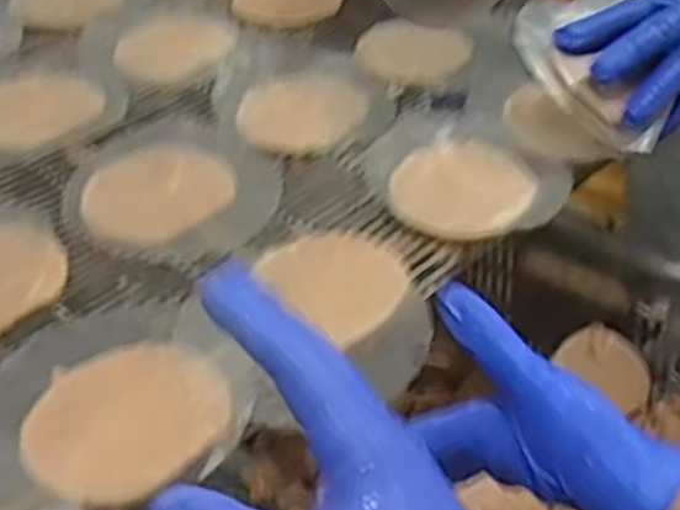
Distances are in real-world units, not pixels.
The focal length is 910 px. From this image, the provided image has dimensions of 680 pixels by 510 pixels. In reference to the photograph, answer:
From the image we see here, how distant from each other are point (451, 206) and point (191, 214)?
14.8cm

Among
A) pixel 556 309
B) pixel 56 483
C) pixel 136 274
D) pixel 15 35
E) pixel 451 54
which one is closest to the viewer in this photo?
pixel 56 483

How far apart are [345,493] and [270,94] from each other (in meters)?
0.382

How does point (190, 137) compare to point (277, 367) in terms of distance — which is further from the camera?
point (190, 137)

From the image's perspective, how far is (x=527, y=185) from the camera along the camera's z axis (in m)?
0.534

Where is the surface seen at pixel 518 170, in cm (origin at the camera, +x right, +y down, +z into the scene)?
(10.8, -5.1, 54.7)

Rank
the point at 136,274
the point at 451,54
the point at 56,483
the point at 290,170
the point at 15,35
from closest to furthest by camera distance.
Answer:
1. the point at 56,483
2. the point at 136,274
3. the point at 290,170
4. the point at 451,54
5. the point at 15,35

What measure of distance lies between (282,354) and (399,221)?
0.737 feet

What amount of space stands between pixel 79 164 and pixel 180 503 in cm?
32.5

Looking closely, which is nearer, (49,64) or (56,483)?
(56,483)

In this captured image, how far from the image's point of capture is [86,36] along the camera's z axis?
691 millimetres

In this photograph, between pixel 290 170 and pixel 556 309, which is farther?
pixel 556 309

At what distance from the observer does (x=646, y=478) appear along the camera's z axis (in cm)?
38.9

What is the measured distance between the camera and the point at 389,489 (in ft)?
0.937

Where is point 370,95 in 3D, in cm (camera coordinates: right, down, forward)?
(2.1, -10.8, 61.4)

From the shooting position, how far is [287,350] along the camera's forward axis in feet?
0.999

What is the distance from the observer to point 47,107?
614 mm

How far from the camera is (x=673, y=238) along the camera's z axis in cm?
96.4

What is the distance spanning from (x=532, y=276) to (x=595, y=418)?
1.423 ft

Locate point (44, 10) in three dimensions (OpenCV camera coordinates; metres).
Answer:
(-0.232, -0.193, 0.730)

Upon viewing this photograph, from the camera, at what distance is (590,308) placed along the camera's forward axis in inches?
30.96

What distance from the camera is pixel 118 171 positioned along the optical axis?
55.0 centimetres

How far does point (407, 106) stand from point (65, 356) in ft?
0.901
